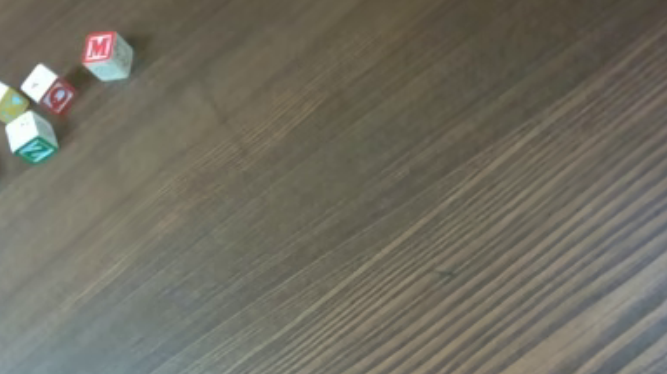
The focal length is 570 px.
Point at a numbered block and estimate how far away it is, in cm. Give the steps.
Position in the image: (108, 53)
Edge pixels: (82, 56), (133, 56)
Size in pixels = 133 - 82 = 51 px
True size ≈ 4.4 cm
Distance = focal length × true size / size in pixels = 570 × 4.4 / 51 = 49.2 cm
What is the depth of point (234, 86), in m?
0.473
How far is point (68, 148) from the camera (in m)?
0.514
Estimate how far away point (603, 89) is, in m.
0.371
